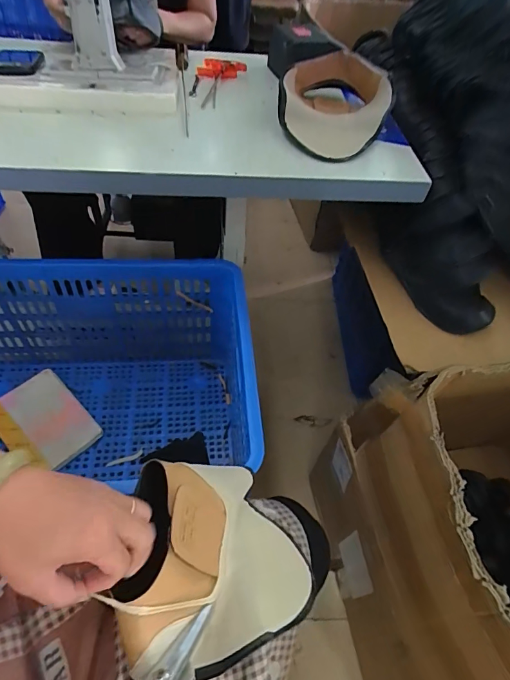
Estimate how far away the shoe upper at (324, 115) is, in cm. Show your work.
Endpoints: (277, 105), (392, 105)
True size ≈ 20.3 cm
Size in pixels = 392 - 277 = 115 px
Focal length ≈ 400 px
Distance = focal length * true size / size in pixels = 400 * 20.3 / 115 = 70.6 cm
